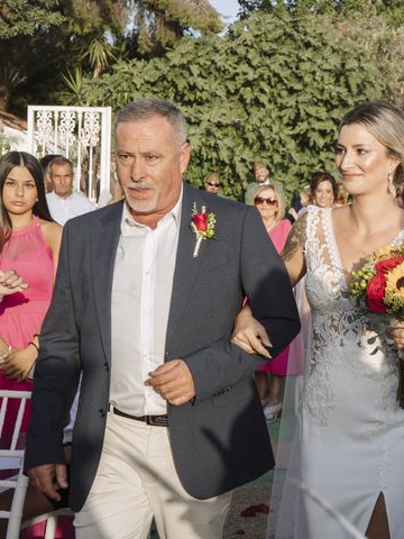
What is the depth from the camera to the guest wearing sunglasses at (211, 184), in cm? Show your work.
Edge pixels: (212, 172), (212, 193)
Actual span parallel to the image plane ≈ 33.3 cm
Span in the image = 193 - 172 = 21 px
Focal length ≈ 1010 px
Depth = focal length * actual span / span in the image = 1010 * 33.3 / 21 = 1601.6 cm
